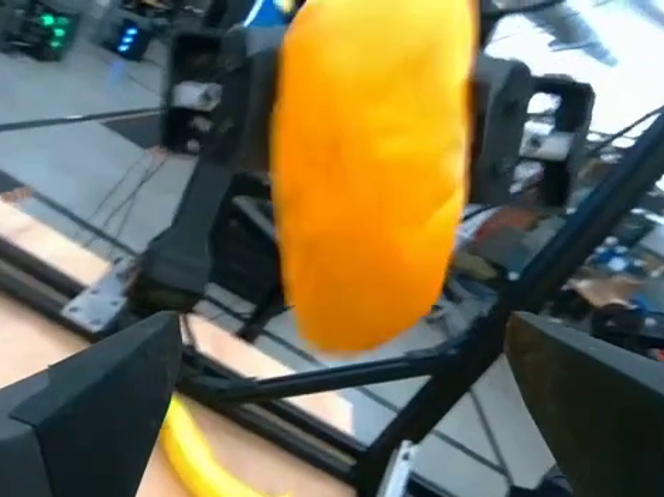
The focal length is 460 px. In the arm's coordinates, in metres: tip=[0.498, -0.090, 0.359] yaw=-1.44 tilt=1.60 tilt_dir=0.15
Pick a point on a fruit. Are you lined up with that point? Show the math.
Fruit: pixel (377, 168)
Spot straight below the gripper: below the image
Offset right in the image: about -0.013 m
Offset up in the image: about 0.015 m
Image right, in the arm's axes = (cos(yaw), sin(yaw)) = (cos(-1.44), sin(-1.44)) = (0.130, -0.991)
Image up, in the arm's axes = (-sin(yaw), cos(yaw)) = (0.991, 0.130)
Move = offset right * image right + offset up * image up = -0.013 * (0.130, -0.991) + 0.015 * (0.991, 0.130) = (0.013, 0.015) m
Goal = tip + move = (0.498, -0.090) + (0.013, 0.015) = (0.511, -0.075) m
Distance to move = sqrt(0.013^2 + 0.015^2) = 0.01985 m
Lined up (within 0.02 m)? 0.01985 < 0.02, so yes
